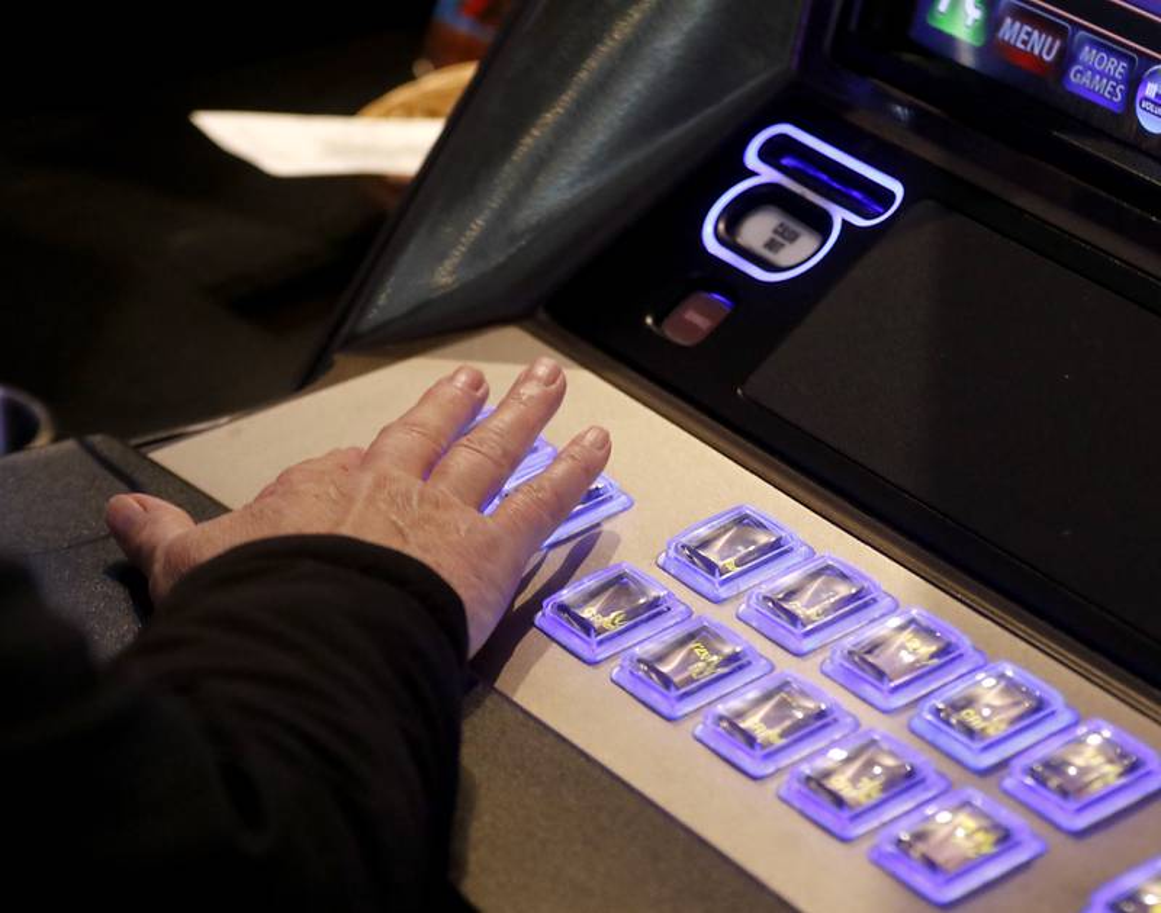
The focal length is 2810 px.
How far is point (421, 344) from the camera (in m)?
1.323
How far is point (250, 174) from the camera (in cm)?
189.1
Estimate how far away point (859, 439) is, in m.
1.211
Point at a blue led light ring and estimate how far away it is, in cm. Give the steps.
Pixel: (800, 190)
Edges: (701, 237), (888, 174)
Size in the image = sqrt((888 - 701)**2 + (237 - 174)**2) = 197 px
Physical size ~ 9.1 cm
Depth = focal length * physical size / size in the image = 2810 * 9.1 / 197 = 129.8 cm
